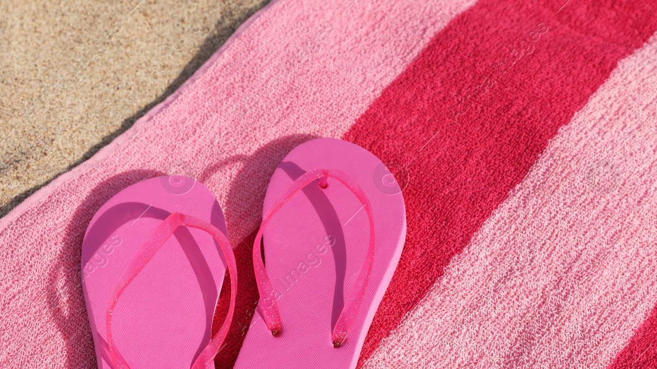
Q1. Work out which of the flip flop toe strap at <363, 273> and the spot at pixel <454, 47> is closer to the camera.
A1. flip flop toe strap at <363, 273>

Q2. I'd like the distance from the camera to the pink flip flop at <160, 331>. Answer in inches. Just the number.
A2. 23.8

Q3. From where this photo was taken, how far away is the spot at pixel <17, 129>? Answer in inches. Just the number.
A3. 27.1

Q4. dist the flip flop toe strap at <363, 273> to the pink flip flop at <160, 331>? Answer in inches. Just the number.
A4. 6.3

